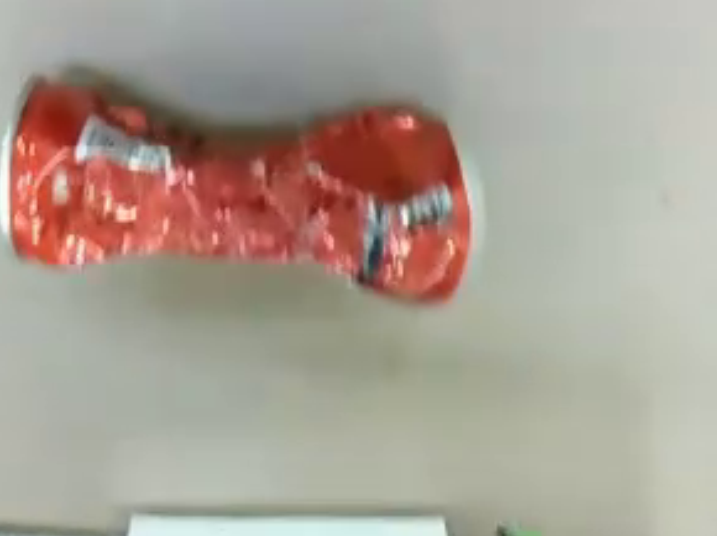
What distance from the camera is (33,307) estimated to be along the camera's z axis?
27.4 centimetres

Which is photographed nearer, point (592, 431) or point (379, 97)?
point (379, 97)

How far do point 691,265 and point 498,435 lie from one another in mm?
87

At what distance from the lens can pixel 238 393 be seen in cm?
28.8

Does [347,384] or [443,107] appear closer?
[443,107]

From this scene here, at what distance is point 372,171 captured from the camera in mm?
231

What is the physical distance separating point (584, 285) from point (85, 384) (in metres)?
0.17

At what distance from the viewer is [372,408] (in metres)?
0.29

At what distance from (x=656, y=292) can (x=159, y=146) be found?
0.17m

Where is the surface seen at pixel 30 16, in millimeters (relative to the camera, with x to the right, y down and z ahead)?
(-96, -77, 249)

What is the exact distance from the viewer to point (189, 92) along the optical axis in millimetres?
260

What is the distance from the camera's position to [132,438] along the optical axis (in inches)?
11.41

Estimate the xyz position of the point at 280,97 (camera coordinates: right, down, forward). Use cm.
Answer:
(-2.2, -5.1, 26.2)

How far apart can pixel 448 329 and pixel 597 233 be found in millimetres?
57

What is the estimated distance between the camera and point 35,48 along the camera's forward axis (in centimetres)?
25.2

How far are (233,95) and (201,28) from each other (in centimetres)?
2.2

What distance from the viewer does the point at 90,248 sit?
226 millimetres

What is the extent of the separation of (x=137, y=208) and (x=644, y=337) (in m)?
0.17

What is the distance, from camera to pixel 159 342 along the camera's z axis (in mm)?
281

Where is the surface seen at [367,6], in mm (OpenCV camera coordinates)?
(4, -77, 257)
